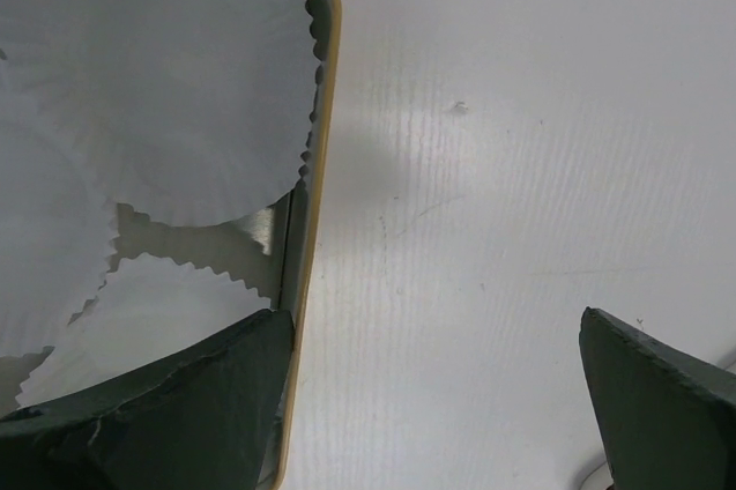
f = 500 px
distance, fingertips to the tan-rimmed box at pixel x=319, y=108 (centimetres) = 8.8
